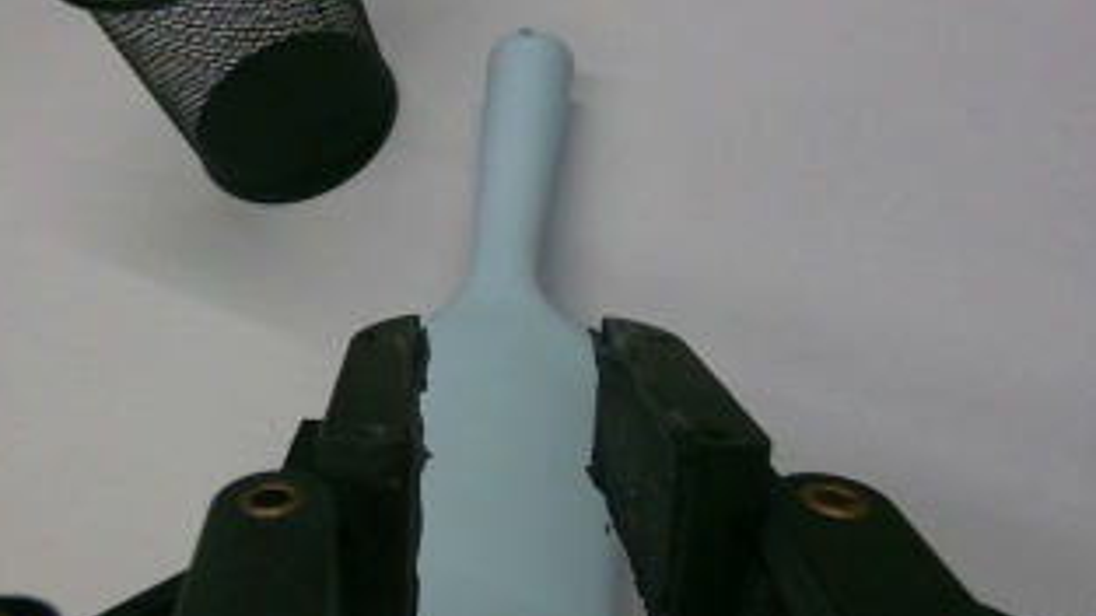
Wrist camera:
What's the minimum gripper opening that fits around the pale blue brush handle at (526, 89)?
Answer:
2.4 cm
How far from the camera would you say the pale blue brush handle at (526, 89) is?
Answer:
24.6 cm
